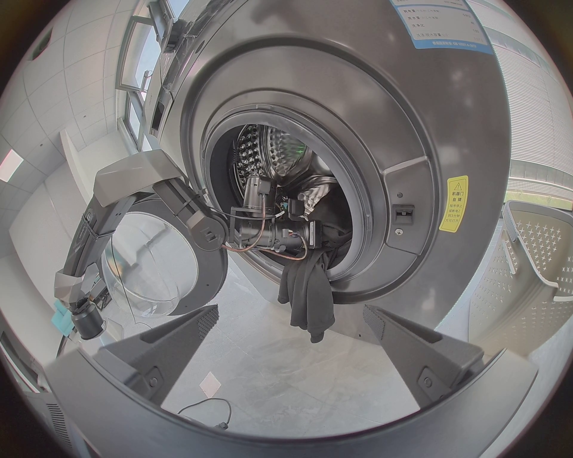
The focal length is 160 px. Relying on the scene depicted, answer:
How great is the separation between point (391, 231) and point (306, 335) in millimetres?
511

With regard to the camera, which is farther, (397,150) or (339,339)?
(339,339)

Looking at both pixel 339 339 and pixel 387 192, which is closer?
pixel 387 192

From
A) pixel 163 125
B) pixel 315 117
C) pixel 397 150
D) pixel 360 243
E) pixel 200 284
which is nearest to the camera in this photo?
pixel 397 150

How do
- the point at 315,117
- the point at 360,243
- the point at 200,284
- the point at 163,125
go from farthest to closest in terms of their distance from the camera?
1. the point at 200,284
2. the point at 163,125
3. the point at 360,243
4. the point at 315,117

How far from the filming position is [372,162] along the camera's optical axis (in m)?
0.121

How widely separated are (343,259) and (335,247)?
0.233 ft

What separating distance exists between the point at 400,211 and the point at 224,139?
10.10 inches

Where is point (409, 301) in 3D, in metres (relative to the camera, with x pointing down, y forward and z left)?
(0.113, 0.184, -0.187)

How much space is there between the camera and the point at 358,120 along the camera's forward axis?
0.341ft

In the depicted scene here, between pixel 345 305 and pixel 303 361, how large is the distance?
0.304 m

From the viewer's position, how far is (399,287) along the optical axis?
0.181m

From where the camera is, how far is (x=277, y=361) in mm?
434

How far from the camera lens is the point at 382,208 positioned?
0.467 ft

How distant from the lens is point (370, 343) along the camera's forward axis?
37.4cm

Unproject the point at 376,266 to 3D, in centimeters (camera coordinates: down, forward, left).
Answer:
(5.3, 19.1, -12.3)

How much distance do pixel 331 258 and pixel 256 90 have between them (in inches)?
11.04

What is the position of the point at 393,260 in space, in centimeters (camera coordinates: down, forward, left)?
(4.0, 16.8, -13.2)

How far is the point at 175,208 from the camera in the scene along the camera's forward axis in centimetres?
19.2

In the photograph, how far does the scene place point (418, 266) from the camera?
5.72 inches

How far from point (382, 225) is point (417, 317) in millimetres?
200

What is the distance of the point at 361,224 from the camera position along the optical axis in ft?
0.548

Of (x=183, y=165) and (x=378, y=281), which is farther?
(x=183, y=165)
